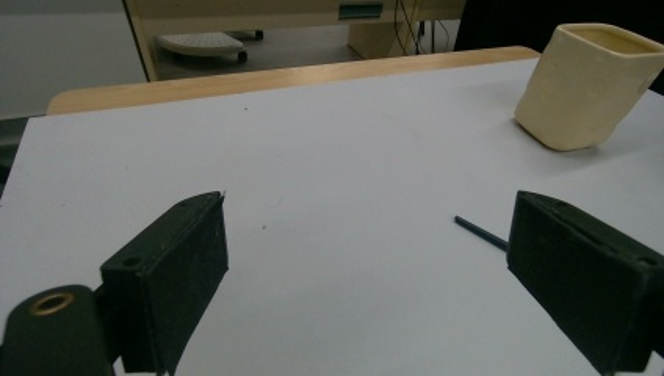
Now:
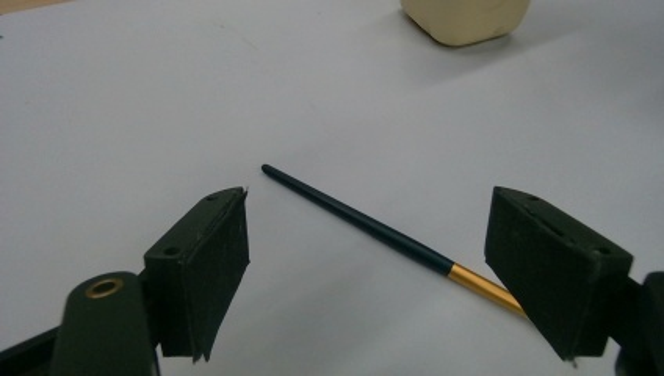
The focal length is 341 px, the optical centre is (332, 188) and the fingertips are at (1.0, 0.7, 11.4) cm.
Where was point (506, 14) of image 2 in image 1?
[599, 133]
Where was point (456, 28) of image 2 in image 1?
[566, 137]
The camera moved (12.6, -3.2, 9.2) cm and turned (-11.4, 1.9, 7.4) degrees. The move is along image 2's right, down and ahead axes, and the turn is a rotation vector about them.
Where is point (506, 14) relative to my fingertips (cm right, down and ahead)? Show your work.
Match in image 1: (599, 133)
Lens distortion: small
Corrected for the turn = (599, 133) rotated by (11.4, -1.9, -7.4) degrees = (583, 27)
Parallax in x = 583 - 506 = 77 px
Pixels from centre = 583 - 332 = 251 px
Depth = (focal length × move right - pixels from centre × move ahead) / parallax = (341 × 12.6 - 251 × 9.2) / 77 = (4296.6 - 2309.2) / 77 = 1987.4 / 77 = 25.8 cm
Right of the camera ≈ 13.3 cm
Down from the camera ≈ -13.3 cm
From the fingertips = (right, down, depth) - fingertips = (13.3, -13.3, 25.8) - (1.0, 0.7, 11.4) = (12.3, -14.0, 14.4) cm
Between the fingers? no
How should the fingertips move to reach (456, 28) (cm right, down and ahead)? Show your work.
Match in image 1: (566, 137)
Lens distortion: small
Corrected for the turn = (566, 137) rotated by (11.4, -1.9, -7.4) degrees = (550, 36)
Parallax in x = 550 - 456 = 94 px
Pixels from centre = 550 - 332 = 218 px
Depth = (focal length × move right - pixels from centre × move ahead) / parallax = (341 × 12.6 - 218 × 9.2) / 94 = (4296.6 - 2005.6) / 94 = 2291 / 94 = 24.4 cm
Right of the camera = (x - centre x) × depth / focal length = (456 - 332) × 24.4 / 341 = 8.9 cm
Down from the camera = (y - centre y) × depth / focal length = (28 - 188) × 24.4 / 341 = -11.4 cm
From the fingertips = (right, down, depth) - fingertips = (8.9, -11.4, 24.4) - (1.0, 0.7, 11.4) = (7.9, -12.1, 13.0) cm
Between the fingers? no
